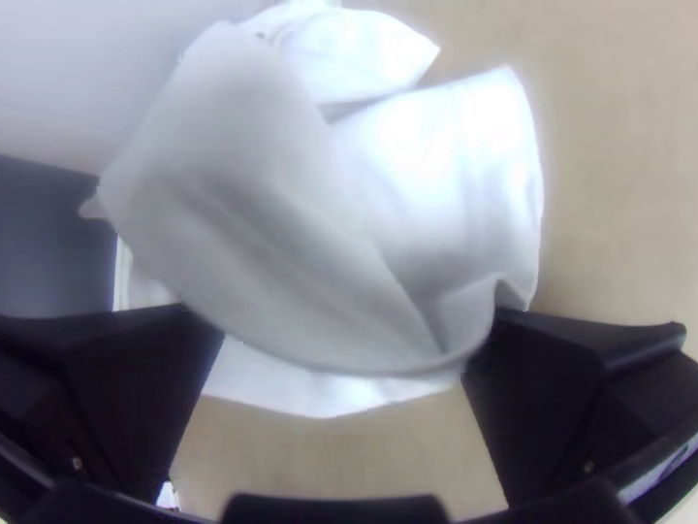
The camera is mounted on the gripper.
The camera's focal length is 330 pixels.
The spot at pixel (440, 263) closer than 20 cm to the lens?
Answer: yes
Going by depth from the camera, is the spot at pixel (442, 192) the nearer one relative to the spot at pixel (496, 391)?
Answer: no
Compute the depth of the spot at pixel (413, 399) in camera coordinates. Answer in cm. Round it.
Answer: The spot at pixel (413, 399) sits 12 cm from the camera.
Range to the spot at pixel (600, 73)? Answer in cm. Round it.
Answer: The distance between the lens and the spot at pixel (600, 73) is 8 cm.
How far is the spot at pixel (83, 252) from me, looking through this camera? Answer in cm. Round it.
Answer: Seen from the camera, the spot at pixel (83, 252) lies at a depth of 89 cm.
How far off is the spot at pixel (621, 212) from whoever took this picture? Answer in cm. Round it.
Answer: The image puts the spot at pixel (621, 212) at a depth of 8 cm.
